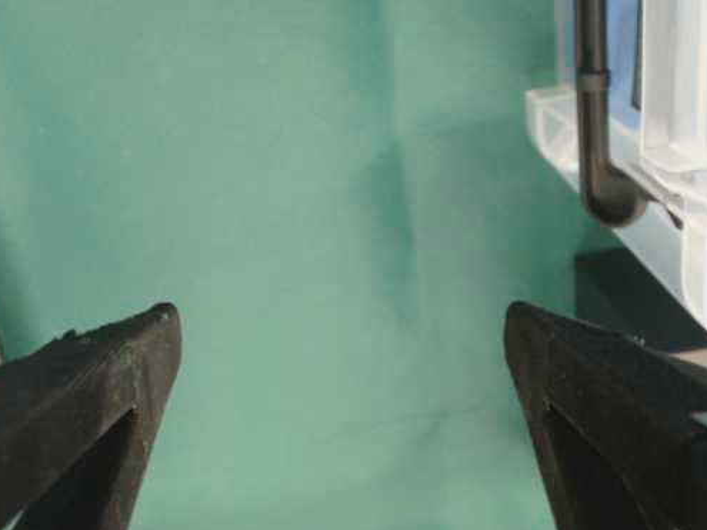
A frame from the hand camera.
Input: Could you tell me how far apart the surface at [393, 59] and the surface at [619, 0] really are?
a) 2.8 centimetres
b) 10.4 centimetres
c) 6.7 centimetres
d) 4.3 centimetres
Output: b
Input: how much further back is the surface at [393, 59] compared to the surface at [619, 0]
a) 5.3 centimetres
b) 8.0 centimetres
c) 3.5 centimetres
Output: b
Input: How far away does the surface at [517, 249] sit from the point where this was shot?
a) 9.1 centimetres
b) 15.1 centimetres
c) 25.0 centimetres
d) 41.3 centimetres
Output: d
Input: Is the distance from the camera to the surface at [184, 115] smaller than the distance from the camera to the surface at [52, 480]?
a) Yes
b) No
Output: b
Input: Quick one: depth of the surface at [407, 279]?
a) 41.0 centimetres
b) 27.7 centimetres
Output: a
